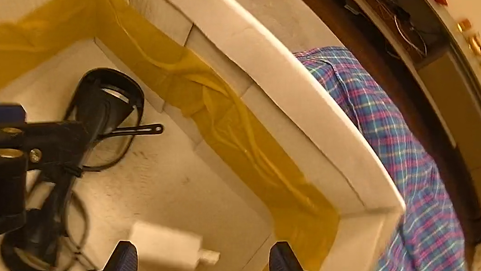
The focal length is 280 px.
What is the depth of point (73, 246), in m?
0.161
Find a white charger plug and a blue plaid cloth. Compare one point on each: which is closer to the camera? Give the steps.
White charger plug: pixel (168, 246), depth: about 15.8 cm
Blue plaid cloth: pixel (408, 157), depth: about 26.5 cm
Depths: 15.8 < 26.5
Answer: white charger plug
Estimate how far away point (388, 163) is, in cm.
25.1
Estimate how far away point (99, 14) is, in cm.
17.1
